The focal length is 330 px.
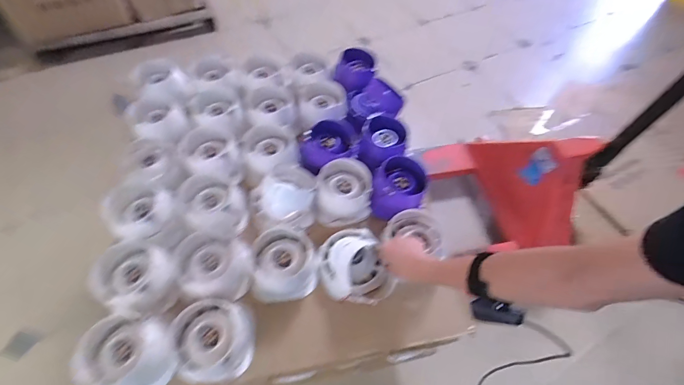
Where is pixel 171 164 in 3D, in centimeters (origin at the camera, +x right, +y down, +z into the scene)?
(-41.1, -6.7, 80.5)

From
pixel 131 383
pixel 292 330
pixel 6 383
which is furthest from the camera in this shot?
pixel 6 383

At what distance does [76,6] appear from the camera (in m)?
1.696

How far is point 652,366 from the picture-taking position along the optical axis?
3.314 feet

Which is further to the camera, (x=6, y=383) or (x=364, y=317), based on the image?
(x=6, y=383)

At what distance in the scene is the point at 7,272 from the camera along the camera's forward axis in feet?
5.495

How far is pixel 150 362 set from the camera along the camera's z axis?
56.9 cm

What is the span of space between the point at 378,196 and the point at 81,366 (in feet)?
2.073

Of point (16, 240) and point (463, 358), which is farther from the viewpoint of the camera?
point (16, 240)

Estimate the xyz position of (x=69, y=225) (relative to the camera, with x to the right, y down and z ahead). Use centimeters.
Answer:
(-151.3, 18.0, 185.8)

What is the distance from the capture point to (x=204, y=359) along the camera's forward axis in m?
0.586

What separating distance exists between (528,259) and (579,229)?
4.143 ft

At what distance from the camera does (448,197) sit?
5.060ft

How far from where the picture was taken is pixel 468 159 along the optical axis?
4.876 ft

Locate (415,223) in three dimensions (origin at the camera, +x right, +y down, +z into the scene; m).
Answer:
(0.167, 0.072, 0.762)

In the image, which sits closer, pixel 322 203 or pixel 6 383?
pixel 322 203

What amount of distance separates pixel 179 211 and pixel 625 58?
110.34 inches

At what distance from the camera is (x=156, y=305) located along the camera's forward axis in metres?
0.662

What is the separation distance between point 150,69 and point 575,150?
4.425ft

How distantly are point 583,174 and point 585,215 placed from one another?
0.987ft

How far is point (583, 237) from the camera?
140.7cm

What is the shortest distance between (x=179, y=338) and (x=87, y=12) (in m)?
1.936

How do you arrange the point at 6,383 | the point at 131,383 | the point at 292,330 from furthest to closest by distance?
the point at 6,383
the point at 292,330
the point at 131,383
